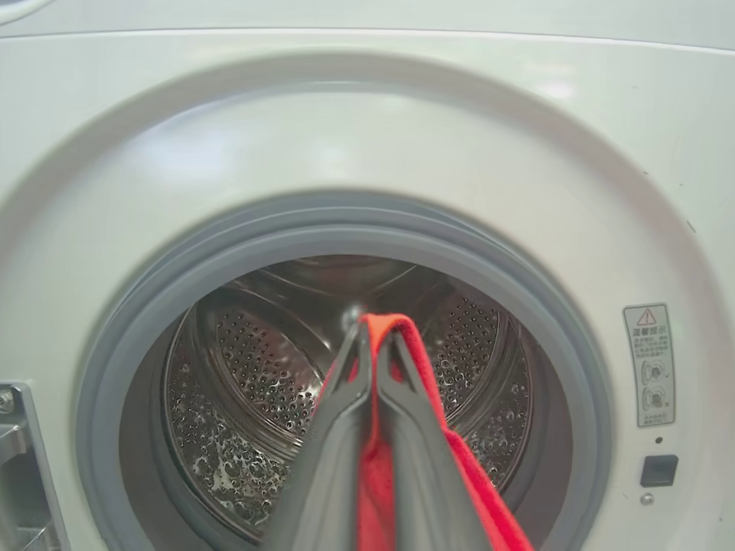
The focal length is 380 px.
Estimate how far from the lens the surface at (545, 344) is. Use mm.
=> That's 196 millimetres.
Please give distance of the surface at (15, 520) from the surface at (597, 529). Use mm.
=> I'd say 354 millimetres.
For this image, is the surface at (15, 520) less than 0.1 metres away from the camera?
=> No.
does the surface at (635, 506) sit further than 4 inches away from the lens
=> Yes.
